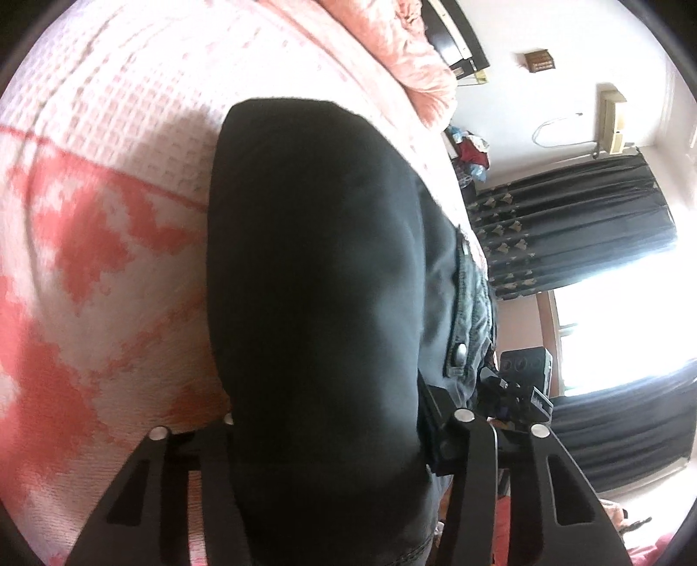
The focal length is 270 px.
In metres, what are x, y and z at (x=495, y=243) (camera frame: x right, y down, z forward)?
(1.503, -0.527, 2.393)

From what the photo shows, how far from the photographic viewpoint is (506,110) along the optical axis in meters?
1.556

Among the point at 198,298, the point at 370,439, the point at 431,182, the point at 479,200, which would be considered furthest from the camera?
the point at 479,200

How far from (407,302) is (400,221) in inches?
1.14

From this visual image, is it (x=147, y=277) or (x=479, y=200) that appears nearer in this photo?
(x=147, y=277)

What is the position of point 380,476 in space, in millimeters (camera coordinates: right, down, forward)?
(9, 50, 61)

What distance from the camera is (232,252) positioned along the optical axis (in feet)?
0.274

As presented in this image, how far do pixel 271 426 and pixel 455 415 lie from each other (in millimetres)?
58

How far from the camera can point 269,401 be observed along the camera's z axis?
0.068 meters

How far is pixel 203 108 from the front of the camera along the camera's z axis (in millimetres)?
137

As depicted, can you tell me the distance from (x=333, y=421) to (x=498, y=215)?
116.47 inches

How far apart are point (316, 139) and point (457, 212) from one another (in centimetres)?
82.3

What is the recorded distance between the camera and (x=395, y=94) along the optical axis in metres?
0.620

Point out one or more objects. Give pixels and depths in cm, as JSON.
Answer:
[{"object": "black pants", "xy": [314, 278], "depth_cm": 7.6}]

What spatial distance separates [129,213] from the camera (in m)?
0.097

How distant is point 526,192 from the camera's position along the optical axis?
2.204 metres

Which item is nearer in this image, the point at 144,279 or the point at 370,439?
the point at 370,439

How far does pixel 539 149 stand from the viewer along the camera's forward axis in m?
1.899
